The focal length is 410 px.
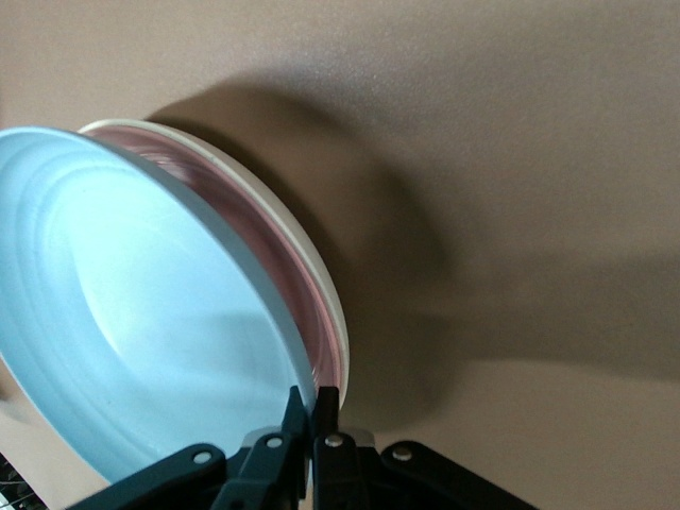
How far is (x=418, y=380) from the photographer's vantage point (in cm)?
19.5

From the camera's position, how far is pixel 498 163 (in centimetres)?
13.5

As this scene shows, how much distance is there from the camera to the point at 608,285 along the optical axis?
13.6 cm

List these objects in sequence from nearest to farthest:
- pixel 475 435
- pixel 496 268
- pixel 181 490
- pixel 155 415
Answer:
pixel 181 490, pixel 496 268, pixel 475 435, pixel 155 415

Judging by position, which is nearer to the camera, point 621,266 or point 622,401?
point 621,266

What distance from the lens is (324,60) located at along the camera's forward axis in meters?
0.15

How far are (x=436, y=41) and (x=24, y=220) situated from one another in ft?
0.63

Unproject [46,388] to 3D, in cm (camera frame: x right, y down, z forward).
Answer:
(-16.0, 7.1, 22.0)

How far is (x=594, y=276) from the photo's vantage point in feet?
0.45

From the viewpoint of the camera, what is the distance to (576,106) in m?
0.12

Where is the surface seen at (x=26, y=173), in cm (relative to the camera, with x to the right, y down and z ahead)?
(-13.0, -3.4, 16.7)

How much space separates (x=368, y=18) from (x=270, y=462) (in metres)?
0.14

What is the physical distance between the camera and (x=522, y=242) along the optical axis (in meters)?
0.14

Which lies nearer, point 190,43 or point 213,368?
point 190,43

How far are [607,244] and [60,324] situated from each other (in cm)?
25.4

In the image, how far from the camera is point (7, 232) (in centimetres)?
18.9

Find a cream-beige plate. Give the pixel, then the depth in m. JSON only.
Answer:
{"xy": [309, 271], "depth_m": 0.160}

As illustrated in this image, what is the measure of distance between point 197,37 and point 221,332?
4.94 inches
